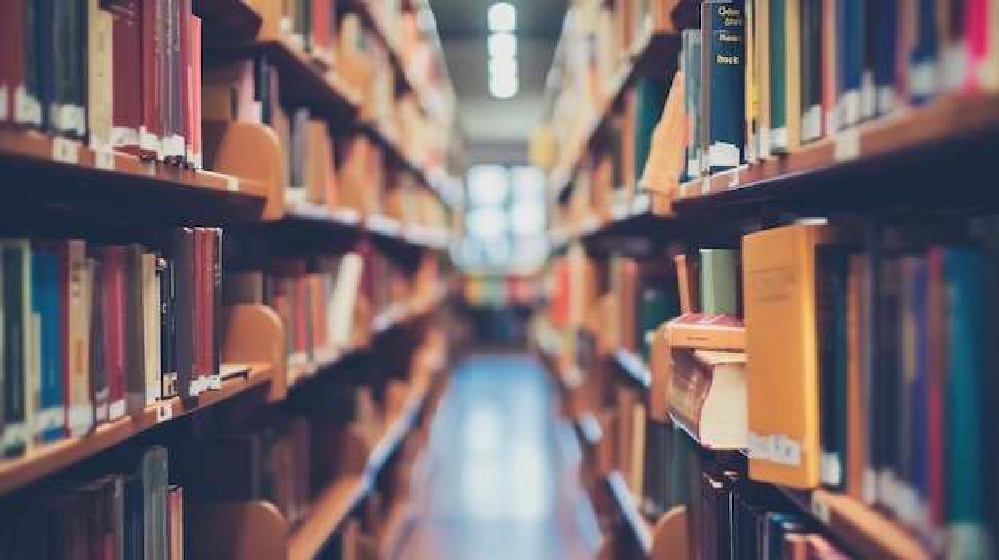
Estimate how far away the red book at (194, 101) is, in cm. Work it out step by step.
Edges: (195, 16), (194, 168)
Actual span ≈ 27.3 cm
Span in pixels = √((195 − 194)² + (168 − 16)²) = 152 px
Focal length ≈ 870 px
Depth = focal length × actual span / span in pixels = 870 × 27.3 / 152 = 156.3 cm
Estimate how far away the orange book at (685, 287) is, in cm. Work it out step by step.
Edges: (685, 254), (691, 313)
Actual span ≈ 12.6 cm
Span in pixels = √((691 − 685)² + (313 − 254)²) = 59 px
Depth = focal length × actual span / span in pixels = 870 × 12.6 / 59 = 185.8 cm
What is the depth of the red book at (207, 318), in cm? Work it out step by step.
Edges: (205, 227), (209, 388)
Actual span ≈ 29.8 cm
Span in pixels = √((209 − 205)² + (388 − 227)²) = 161 px
Depth = focal length × actual span / span in pixels = 870 × 29.8 / 161 = 161.0 cm
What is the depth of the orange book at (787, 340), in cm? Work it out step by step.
Edges: (793, 224), (793, 487)
Actual span ≈ 36.1 cm
Span in pixels = 487 − 224 = 263 px
Depth = focal length × actual span / span in pixels = 870 × 36.1 / 263 = 119.4 cm
